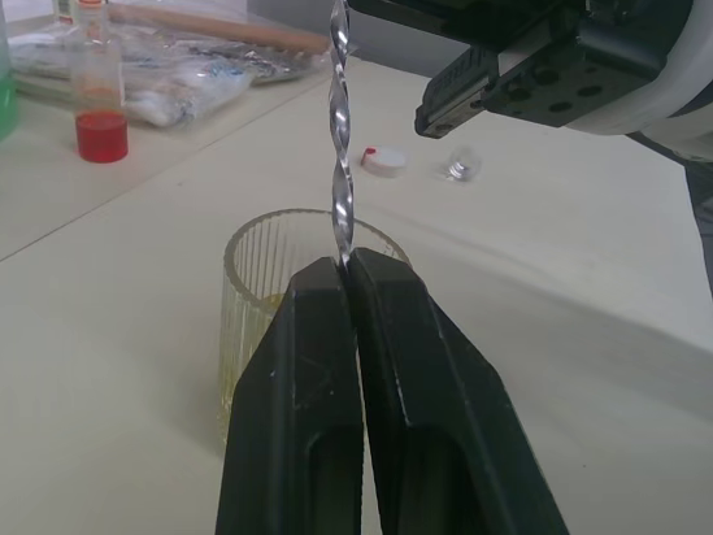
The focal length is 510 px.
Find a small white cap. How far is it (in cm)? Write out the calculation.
Location: (381, 161)
Opposite edges: (364, 155), (403, 169)
Size in the image = √((403 - 364)² + (169 - 155)²) = 41 px
True size ≈ 3.5 cm
Distance from the camera = focal length · true size / size in the image = 510 · 3.5 / 41 = 43.5 cm
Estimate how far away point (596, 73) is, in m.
0.130
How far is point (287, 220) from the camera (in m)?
0.202
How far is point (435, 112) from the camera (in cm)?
17.7
